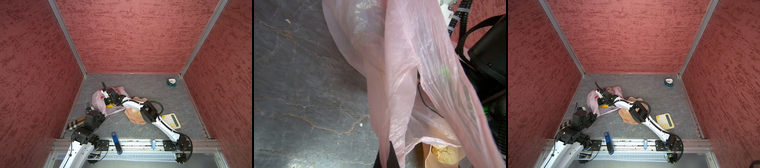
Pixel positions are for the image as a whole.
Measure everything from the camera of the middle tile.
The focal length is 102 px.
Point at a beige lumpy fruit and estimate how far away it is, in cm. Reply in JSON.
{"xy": [444, 154], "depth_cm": 30.1}
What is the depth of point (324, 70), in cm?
16.9
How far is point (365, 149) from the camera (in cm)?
20.3
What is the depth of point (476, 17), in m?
0.45
